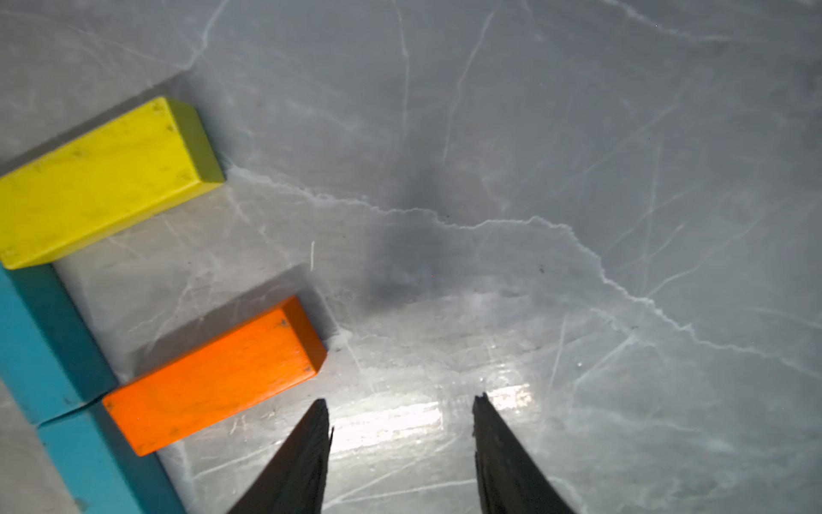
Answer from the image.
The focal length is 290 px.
The physical width of the orange block seen at (269, 354) comes out to 2.9 cm.
Lengthwise, the orange block seen at (269, 354) comes in at around 9.3 cm.
